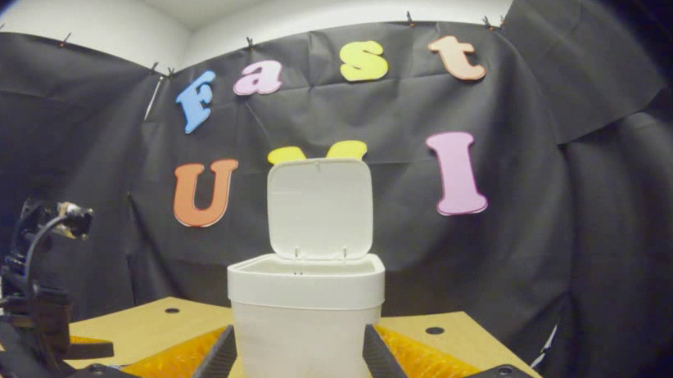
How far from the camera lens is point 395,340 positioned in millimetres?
116

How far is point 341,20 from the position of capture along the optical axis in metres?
1.149

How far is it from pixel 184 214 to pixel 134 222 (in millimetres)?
322

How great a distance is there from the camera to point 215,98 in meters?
1.071

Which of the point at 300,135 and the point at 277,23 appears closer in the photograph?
the point at 300,135

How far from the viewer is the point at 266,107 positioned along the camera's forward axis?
39.70 inches

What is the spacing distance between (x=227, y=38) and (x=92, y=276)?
183.8 cm

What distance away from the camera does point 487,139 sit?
2.572 ft

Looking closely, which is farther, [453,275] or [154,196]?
[154,196]

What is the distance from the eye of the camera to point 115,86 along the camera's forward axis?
2.993ft

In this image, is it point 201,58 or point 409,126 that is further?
point 201,58

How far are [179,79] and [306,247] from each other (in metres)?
1.352

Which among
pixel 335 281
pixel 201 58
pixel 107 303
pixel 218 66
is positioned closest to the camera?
pixel 335 281

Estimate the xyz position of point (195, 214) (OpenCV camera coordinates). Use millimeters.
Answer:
(-566, 108, 940)

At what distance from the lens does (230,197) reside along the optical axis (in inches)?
36.87

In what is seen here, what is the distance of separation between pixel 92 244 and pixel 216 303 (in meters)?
0.653

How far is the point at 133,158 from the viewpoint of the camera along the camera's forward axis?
1.008 metres

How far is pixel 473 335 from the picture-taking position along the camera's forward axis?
0.552 metres

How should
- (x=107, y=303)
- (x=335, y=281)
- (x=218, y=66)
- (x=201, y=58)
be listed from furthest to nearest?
(x=201, y=58)
(x=218, y=66)
(x=107, y=303)
(x=335, y=281)

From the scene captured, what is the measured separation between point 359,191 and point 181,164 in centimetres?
92.0

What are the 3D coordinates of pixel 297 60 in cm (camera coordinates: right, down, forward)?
(-15.6, -67.0, 105.7)

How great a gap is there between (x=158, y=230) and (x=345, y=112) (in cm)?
97.1

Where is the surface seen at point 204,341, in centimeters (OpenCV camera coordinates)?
(-6.9, 9.1, 10.3)
